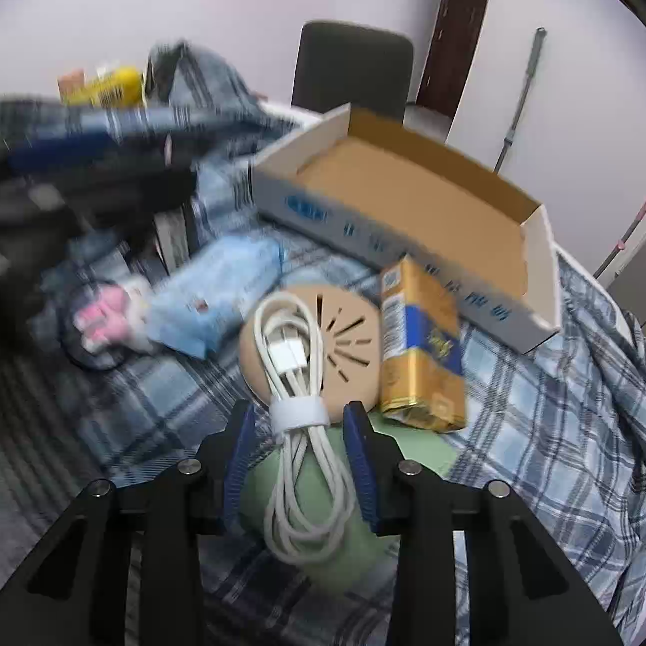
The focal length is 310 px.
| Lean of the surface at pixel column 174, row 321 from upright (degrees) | 40 |
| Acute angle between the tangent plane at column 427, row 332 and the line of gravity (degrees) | 61 |
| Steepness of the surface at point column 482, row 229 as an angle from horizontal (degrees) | 4 |
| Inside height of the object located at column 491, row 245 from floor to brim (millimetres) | 40 |
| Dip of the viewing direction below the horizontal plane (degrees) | 55 |
